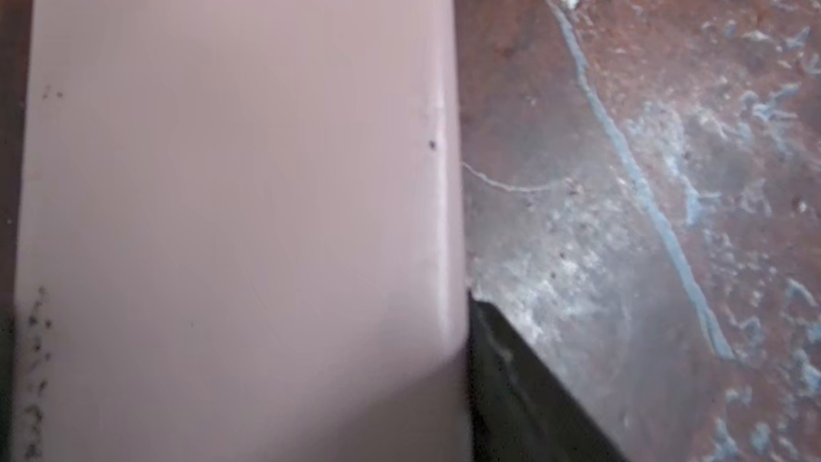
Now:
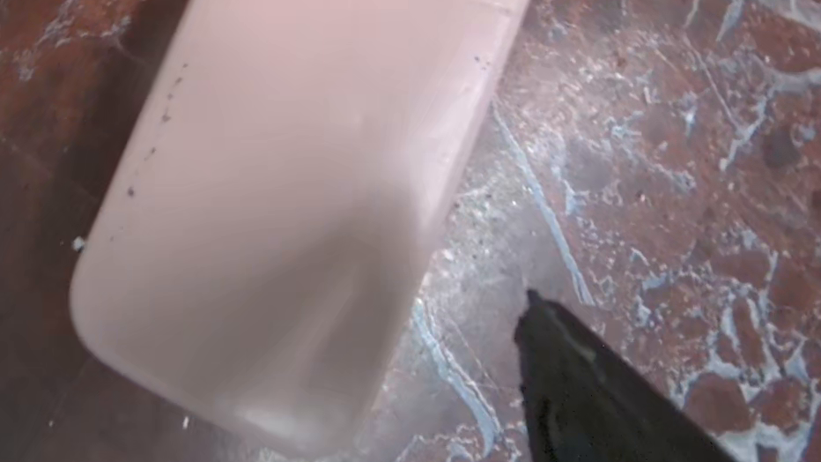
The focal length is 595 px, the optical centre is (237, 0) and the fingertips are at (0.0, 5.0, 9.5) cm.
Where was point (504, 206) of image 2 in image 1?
[595, 207]
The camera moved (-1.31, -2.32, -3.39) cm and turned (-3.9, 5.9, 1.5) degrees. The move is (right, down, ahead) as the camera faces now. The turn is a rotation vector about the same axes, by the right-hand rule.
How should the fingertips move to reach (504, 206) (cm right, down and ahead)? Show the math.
Same point in image 1: (595, 207)
Lens distortion: small
Without the rotation = (595, 207) rotated by (3.9, -5.9, -1.5) degrees = (514, 145)
Shift in y = 145 - 206 = -61 px
Pixels from centre = 145 - 0 = 145 px
Depth = (focal length · move down - pixels from centre · move ahead) / shift = (595 · (-2.32) - 145 · (-3.39)) / (-61) = (-1380.4 - (-491.55)) / (-61) = -888.85 / (-61) = 14.6 cm
Right of the camera ≈ 6.6 cm
Down from the camera ≈ 4.8 cm
From the fingertips = (right, down, depth) - fingertips = (6.6, 4.8, 14.6) - (0.0, 5.0, 9.5) = (6.6, -0.2, 5.1) cm
Is that point where the fingertips would close? no
